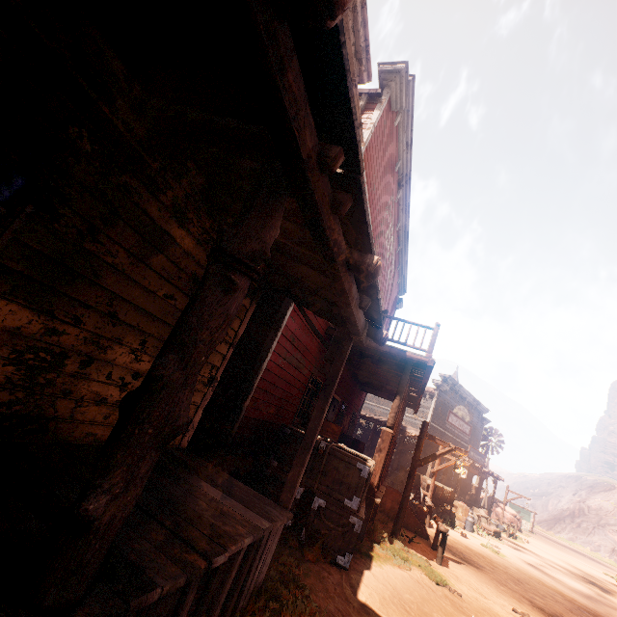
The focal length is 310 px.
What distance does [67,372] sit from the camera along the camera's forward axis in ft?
9.50

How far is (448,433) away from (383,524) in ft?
56.4

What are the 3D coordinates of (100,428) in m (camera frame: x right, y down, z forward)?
(-2.28, 1.32, 3.39)

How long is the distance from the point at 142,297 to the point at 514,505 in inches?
1942

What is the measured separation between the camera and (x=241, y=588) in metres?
3.20

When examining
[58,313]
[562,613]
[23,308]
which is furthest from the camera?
[562,613]

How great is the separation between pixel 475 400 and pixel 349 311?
1114 inches

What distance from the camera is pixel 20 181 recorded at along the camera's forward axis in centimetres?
238

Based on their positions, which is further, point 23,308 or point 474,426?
point 474,426

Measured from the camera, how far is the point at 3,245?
2.23 metres

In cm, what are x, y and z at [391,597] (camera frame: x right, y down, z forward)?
(144, 498, 532)

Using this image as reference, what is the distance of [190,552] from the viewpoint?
222 cm

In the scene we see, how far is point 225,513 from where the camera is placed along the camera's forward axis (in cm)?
307

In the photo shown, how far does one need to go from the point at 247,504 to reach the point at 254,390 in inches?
119

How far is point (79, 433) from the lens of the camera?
3.18 metres

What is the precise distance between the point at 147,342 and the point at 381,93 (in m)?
9.41

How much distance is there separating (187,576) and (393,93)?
11517mm

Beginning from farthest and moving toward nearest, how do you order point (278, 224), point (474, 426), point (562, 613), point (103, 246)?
point (474, 426) > point (562, 613) > point (103, 246) > point (278, 224)

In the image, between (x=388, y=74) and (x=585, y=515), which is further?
(x=585, y=515)

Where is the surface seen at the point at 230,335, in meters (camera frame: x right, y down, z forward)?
(-1.28, 0.44, 5.08)

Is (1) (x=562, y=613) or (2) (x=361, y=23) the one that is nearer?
(2) (x=361, y=23)

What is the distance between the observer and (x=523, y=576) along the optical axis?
11.4 meters

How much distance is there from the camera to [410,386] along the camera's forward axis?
39.4ft
